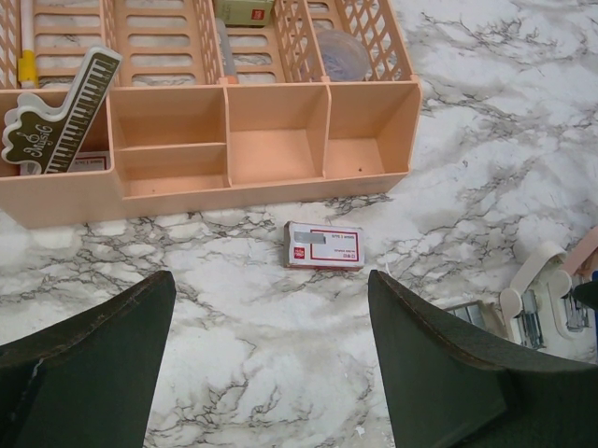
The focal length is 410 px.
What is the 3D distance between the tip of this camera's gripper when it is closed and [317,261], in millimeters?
197

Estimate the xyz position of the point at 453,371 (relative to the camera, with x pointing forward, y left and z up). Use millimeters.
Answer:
(75, -29, -27)

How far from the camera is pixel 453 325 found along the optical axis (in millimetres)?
94

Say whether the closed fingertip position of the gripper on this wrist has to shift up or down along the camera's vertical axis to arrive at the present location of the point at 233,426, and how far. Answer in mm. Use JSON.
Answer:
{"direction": "down", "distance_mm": 132}

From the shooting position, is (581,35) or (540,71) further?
(581,35)

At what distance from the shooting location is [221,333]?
0.32 metres

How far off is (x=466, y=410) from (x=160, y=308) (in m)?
0.10

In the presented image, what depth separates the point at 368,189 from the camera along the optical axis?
0.39 metres

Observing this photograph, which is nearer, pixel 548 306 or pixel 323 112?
pixel 323 112

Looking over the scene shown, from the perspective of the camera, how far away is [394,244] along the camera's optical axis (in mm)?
385

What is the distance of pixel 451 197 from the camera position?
1.376 feet

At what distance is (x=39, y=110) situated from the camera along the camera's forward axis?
250mm

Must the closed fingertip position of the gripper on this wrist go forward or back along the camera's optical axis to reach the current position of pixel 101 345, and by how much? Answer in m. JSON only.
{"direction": "back", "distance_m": 0.061}

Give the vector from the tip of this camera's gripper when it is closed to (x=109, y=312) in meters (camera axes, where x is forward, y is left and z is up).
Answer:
(-0.048, 0.037, -0.002)

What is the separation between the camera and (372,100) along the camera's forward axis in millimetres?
349

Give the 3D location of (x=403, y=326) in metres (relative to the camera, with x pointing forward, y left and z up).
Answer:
(0.105, -0.027, -0.027)

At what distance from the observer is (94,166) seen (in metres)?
0.32

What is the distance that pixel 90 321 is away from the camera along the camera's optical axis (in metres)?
0.09

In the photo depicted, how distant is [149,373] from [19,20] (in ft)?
1.26

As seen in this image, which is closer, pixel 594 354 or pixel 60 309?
pixel 60 309

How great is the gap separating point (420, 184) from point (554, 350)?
20.5cm

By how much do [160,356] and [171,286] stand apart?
2.5 cm

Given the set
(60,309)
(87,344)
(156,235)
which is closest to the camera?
(87,344)

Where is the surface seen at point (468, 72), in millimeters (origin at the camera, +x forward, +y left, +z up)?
(486, -202, 181)

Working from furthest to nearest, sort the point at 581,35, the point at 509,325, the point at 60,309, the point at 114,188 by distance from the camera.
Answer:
1. the point at 581,35
2. the point at 509,325
3. the point at 60,309
4. the point at 114,188

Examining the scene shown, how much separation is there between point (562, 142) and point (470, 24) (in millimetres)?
185

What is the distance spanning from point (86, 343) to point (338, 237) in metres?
0.28
